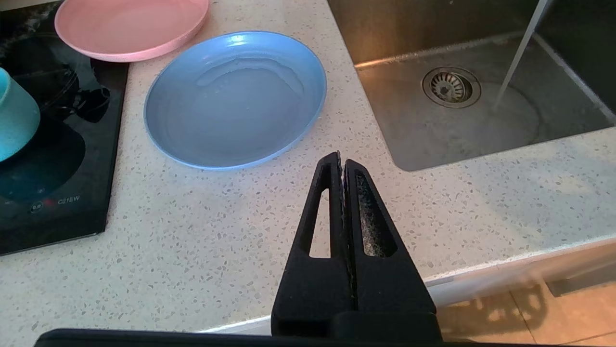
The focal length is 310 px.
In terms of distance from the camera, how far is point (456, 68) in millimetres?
697

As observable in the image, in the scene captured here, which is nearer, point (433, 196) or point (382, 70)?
point (433, 196)

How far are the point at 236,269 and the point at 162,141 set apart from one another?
6.13 inches

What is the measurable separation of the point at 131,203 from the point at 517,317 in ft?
3.560

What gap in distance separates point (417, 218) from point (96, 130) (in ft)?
1.192

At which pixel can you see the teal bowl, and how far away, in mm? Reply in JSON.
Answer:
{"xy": [16, 120], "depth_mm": 333}

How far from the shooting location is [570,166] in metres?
0.299

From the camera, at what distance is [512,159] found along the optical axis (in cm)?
30.8

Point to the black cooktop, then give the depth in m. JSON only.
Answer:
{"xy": [53, 192], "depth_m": 0.320}

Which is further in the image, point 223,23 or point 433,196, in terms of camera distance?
point 223,23

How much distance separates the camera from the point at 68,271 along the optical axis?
11.13 inches

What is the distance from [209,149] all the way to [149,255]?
119 mm

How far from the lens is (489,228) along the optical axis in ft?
0.901

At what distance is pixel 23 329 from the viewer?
0.260m

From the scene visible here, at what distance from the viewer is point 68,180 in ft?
1.071

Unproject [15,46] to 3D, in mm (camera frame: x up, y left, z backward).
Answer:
(189, 428, -455)

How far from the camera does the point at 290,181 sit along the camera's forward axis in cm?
31.4

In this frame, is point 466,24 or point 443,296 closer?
point 443,296

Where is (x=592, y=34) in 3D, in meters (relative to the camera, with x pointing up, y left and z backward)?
(0.270, -0.542, -0.593)
